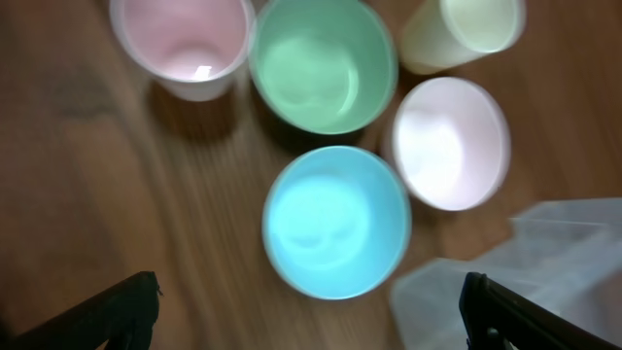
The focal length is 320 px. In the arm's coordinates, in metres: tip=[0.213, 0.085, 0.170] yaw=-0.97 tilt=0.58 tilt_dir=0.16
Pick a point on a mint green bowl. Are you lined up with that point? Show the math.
Mint green bowl: at (323, 58)
Going straight down, the gripper lands at: (252, 225)
Offset right in the picture ≈ 0.062 m
Offset up in the picture ≈ 0.155 m
Picture right, in the arm's axes = (cos(yaw), sin(yaw)) = (cos(-0.97), sin(-0.97)) = (0.565, -0.825)
Picture up, in the arm's axes = (-sin(yaw), cos(yaw)) = (0.825, 0.565)
Move = offset right * picture right + offset up * picture up = 0.062 * (0.565, -0.825) + 0.155 * (0.825, 0.565) = (0.163, 0.036) m
Target = tip + move = (0.213, 0.085) + (0.163, 0.036) = (0.376, 0.121) m
Distance to move = sqrt(0.163^2 + 0.036^2) = 0.167 m
Lined up (within 0.02 m)? 0.167 >= 0.02, so no
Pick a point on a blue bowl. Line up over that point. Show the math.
Blue bowl: at (337, 208)
Going straight down, the gripper lands at: (252, 225)
Offset right in the picture ≈ 0.077 m
Offset up in the picture ≈ 0.015 m
Picture right, in the arm's axes = (cos(yaw), sin(yaw)) = (cos(-0.97), sin(-0.97)) = (0.565, -0.825)
Picture up, in the arm's axes = (-sin(yaw), cos(yaw)) = (0.825, 0.565)
Move = offset right * picture right + offset up * picture up = 0.077 * (0.565, -0.825) + 0.015 * (0.825, 0.565) = (0.056, -0.055) m
Target = tip + move = (0.213, 0.085) + (0.056, -0.055) = (0.269, 0.030) m
Distance to move = sqrt(0.056^2 + (-0.055)^2) = 0.078 m
Already lined up (within 0.02 m)? 0.078 >= 0.02, so no
